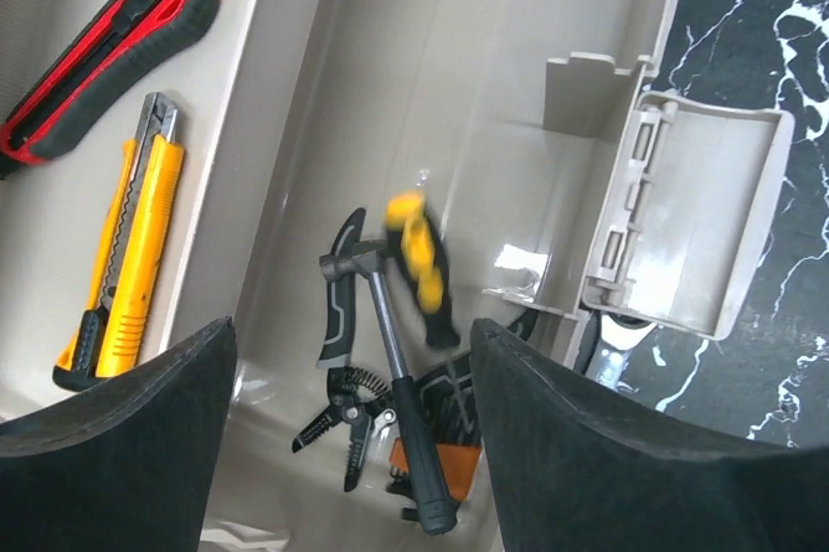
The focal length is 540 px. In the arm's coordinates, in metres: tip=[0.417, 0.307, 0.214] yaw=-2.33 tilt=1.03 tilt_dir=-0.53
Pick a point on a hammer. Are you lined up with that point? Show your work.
Hammer: at (362, 263)
Where the gripper would land, going straight down: (465, 323)
Offset right in the picture ≈ -0.058 m
Offset up in the picture ≈ 0.038 m
Picture right, in the arm's axes = (cos(yaw), sin(yaw)) = (cos(-2.33), sin(-2.33)) = (-0.688, -0.725)
Picture up, in the arm's axes = (-sin(yaw), cos(yaw)) = (0.725, -0.688)
Move = offset right × picture right + offset up × picture up = -0.058 × (-0.688, -0.725) + 0.038 × (0.725, -0.688) = (0.067, 0.016) m
Goal = tip + move = (0.417, 0.307) + (0.067, 0.016) = (0.484, 0.323) m
Length of the move = √(0.067² + 0.016²) = 0.069 m
Lined up (within 0.02 m)? 0.069 ≥ 0.02, so no
